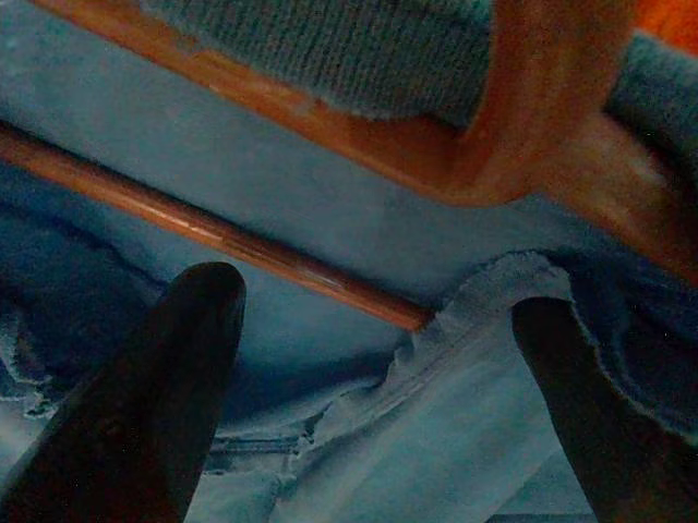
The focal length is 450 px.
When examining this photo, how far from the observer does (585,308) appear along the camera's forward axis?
7.1cm

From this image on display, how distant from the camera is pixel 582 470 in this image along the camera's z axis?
0.236ft

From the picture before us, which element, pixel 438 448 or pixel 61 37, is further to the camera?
pixel 438 448

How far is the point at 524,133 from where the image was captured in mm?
60

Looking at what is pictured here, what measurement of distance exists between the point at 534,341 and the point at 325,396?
0.236 feet

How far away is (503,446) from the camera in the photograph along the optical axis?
134 millimetres

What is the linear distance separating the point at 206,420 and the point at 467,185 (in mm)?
60

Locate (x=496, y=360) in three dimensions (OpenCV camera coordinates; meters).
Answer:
(0.037, 0.025, 0.113)

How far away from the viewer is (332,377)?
132mm

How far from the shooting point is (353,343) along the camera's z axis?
12.4 cm

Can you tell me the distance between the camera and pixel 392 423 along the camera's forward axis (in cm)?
13.9

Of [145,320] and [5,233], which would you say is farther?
[5,233]

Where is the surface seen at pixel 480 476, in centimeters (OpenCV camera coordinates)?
(4.1, 6.9, 14.1)

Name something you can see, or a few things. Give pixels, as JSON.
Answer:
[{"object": "orange hanger", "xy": [479, 162]}]

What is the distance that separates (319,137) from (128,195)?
59mm

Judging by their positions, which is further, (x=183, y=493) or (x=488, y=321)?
(x=488, y=321)

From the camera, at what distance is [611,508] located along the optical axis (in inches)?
2.56

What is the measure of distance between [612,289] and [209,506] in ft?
0.56
